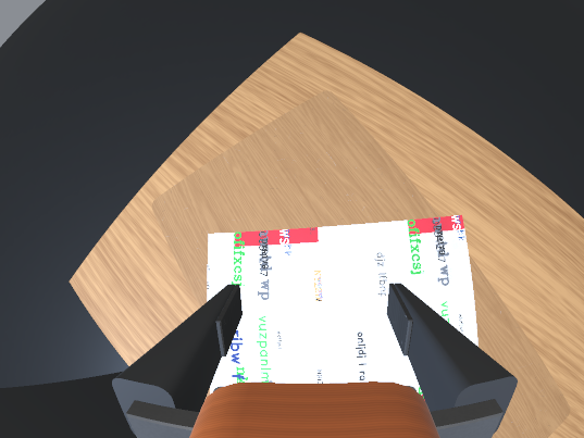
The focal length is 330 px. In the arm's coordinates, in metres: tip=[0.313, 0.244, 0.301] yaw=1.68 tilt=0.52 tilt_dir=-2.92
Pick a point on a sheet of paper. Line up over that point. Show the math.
Sheet of paper: at (336, 298)
Going straight down, the gripper lands at: (328, 306)
Gap right in the picture ≈ 0.008 m
Gap up in the picture ≈ 0.009 m
Picture right, in the arm's axes = (cos(yaw), sin(yaw)) = (cos(1.68), sin(1.68)) = (-0.109, 0.994)
Picture up, in the arm's axes = (-sin(yaw), cos(yaw)) = (-0.994, -0.109)
Move = gap right · picture right + gap up · picture up = 0.008 · (-0.109, 0.994) + 0.009 · (-0.994, -0.109) = (-0.010, 0.007) m
Goal = tip + move = (0.313, 0.244) + (-0.010, 0.007) = (0.303, 0.251) m
Distance to move = √((-0.010)² + 0.007²) = 0.012 m
Lined up already (within 0.02 m)? 0.012 < 0.02, so yes
